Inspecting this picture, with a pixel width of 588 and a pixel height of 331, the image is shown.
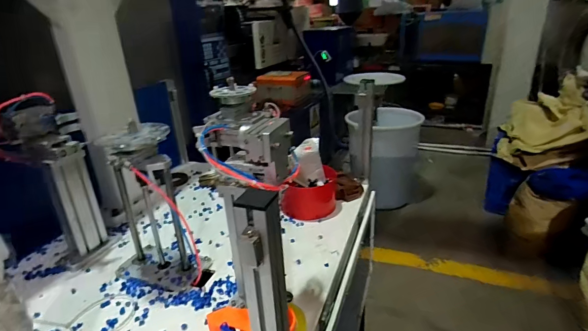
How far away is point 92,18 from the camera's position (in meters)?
0.869

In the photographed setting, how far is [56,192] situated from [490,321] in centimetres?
175.7

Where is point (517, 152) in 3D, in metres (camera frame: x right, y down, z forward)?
(1.367, -0.080, 2.123)

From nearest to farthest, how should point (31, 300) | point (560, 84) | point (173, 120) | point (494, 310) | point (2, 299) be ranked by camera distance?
point (2, 299) → point (31, 300) → point (173, 120) → point (494, 310) → point (560, 84)

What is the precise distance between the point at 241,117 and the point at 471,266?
1588 millimetres

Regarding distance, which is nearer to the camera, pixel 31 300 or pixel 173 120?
pixel 31 300

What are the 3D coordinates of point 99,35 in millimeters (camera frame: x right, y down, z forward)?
(-501, -335, 894)

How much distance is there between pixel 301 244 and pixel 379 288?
1.255 meters

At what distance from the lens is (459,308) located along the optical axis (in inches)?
65.05

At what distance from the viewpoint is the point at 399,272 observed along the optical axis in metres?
1.890

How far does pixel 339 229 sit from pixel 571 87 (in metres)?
2.098

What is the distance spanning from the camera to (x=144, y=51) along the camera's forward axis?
5.020 ft

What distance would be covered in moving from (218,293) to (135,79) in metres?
1.195

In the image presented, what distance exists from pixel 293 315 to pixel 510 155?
6.914 ft

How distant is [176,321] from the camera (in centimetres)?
66.9

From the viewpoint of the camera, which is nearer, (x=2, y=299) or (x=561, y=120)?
(x=2, y=299)

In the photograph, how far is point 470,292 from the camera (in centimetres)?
162.7

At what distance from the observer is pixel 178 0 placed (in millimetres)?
1470

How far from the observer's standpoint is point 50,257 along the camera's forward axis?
868 millimetres

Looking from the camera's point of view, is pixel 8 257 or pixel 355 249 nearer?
pixel 8 257

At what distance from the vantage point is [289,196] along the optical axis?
99.5 centimetres

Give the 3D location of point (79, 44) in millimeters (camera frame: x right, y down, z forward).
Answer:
(-533, -301, 863)

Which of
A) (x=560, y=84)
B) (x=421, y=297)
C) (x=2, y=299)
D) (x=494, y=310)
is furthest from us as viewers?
(x=560, y=84)
